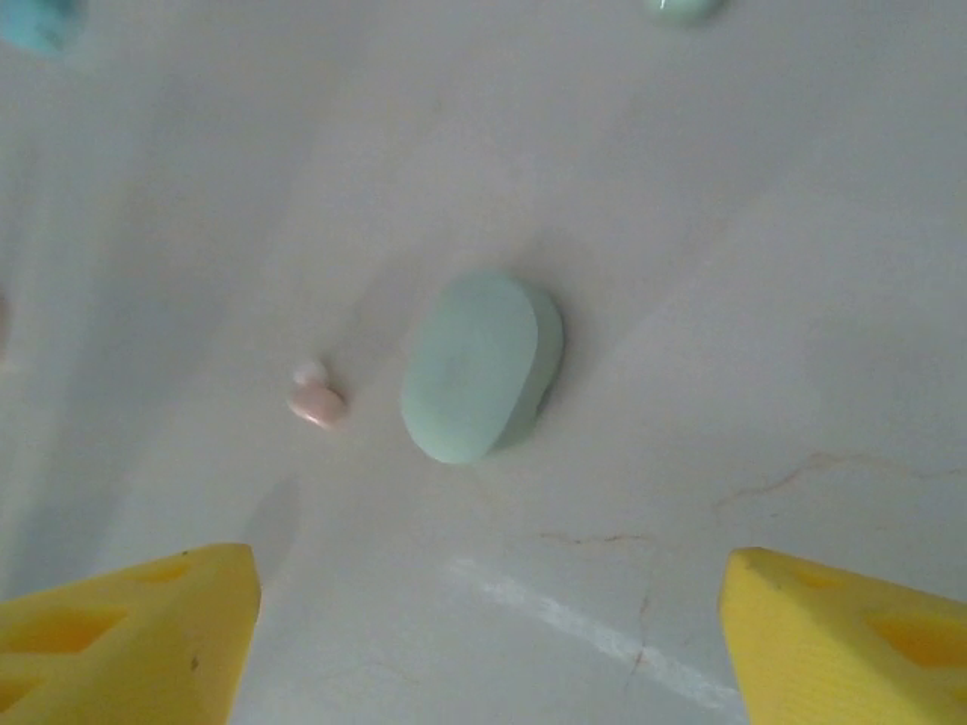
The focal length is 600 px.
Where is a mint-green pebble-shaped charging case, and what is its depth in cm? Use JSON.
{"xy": [485, 361], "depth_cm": 17.7}
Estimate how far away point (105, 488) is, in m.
0.332
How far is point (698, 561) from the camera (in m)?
0.161
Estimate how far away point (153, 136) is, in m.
0.308
